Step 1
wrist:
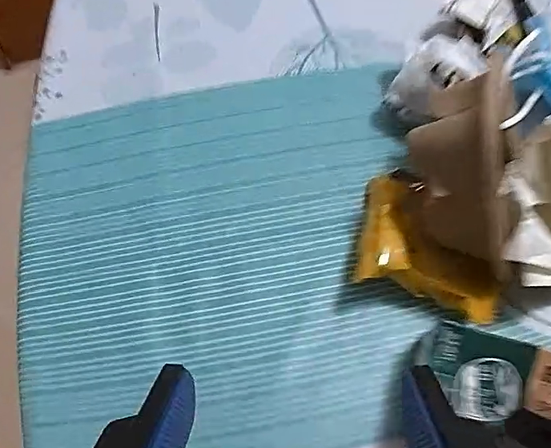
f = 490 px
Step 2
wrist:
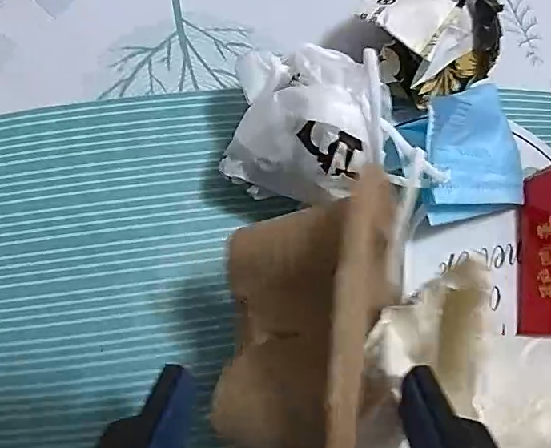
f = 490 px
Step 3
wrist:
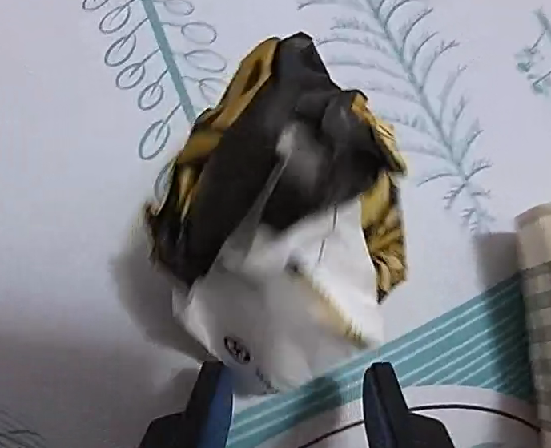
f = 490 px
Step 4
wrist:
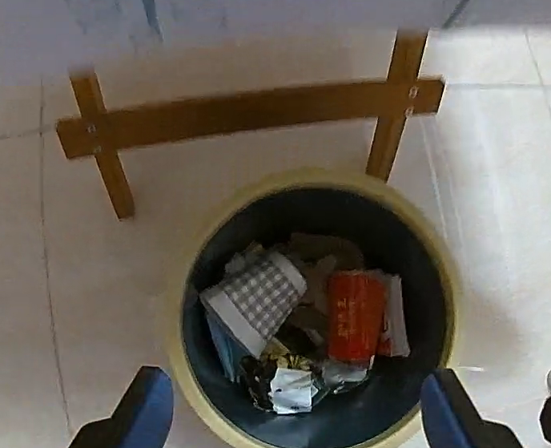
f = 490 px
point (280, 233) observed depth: 51.4 cm.
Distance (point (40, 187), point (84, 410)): 32.2 cm.
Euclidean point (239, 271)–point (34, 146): 38.8 cm.
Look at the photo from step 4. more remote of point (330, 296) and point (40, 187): Point (40, 187).
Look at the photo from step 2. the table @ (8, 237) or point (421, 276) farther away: Point (421, 276).
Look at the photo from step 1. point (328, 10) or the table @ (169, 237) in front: The table @ (169, 237).
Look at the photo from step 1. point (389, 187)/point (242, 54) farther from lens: Point (242, 54).
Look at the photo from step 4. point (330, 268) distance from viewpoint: 52.0 cm.
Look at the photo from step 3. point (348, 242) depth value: 9.9 cm.
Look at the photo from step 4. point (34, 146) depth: 66.1 cm.
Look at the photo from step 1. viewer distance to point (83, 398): 23.6 cm.
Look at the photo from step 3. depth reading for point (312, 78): 9.4 cm.
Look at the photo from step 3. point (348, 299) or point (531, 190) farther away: Point (531, 190).
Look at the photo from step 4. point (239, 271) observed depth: 51.6 cm.
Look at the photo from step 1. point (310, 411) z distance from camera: 23.3 cm.
